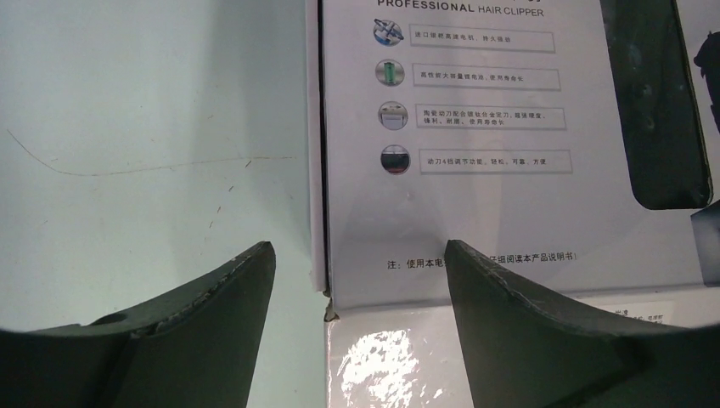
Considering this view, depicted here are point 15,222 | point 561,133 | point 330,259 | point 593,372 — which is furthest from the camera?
point 15,222

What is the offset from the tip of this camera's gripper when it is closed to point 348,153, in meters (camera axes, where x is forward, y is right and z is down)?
(0.005, -0.004, -0.040)

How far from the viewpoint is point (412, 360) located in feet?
0.499

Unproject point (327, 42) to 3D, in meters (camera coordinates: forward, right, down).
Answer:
(0.162, -0.016, -0.072)

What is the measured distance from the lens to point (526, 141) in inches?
6.61

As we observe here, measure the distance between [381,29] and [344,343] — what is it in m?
0.138

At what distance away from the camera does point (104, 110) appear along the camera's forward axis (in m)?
0.222

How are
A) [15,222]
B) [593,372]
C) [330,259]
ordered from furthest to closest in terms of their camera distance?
[15,222] → [330,259] → [593,372]

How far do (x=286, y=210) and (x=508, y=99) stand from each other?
0.148 metres

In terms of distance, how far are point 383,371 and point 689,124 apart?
19.4 centimetres

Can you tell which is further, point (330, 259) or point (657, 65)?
point (657, 65)

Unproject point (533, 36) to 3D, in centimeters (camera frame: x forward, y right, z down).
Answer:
(17.8, 8.4, -8.2)

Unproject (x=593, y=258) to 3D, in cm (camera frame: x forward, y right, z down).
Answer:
(16.2, 10.4, 2.4)

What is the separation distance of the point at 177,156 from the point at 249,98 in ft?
0.191

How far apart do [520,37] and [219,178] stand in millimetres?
189

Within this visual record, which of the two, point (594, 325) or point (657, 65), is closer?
point (594, 325)

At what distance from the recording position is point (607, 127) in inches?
6.91

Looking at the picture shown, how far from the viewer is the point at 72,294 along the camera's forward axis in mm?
225

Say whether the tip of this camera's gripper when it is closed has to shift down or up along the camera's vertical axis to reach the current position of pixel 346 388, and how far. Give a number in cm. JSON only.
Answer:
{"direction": "down", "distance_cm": 5.7}

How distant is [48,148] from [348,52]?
195 millimetres

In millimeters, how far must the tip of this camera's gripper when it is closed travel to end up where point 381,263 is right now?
11

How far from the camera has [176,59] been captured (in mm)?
227

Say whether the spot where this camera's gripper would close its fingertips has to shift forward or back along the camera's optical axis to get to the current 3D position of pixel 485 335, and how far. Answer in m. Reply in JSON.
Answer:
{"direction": "back", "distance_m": 0.047}

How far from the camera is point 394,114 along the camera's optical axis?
0.161 m

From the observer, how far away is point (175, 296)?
90mm

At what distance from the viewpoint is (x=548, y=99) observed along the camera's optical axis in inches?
6.82

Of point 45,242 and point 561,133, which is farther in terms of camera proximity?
point 45,242
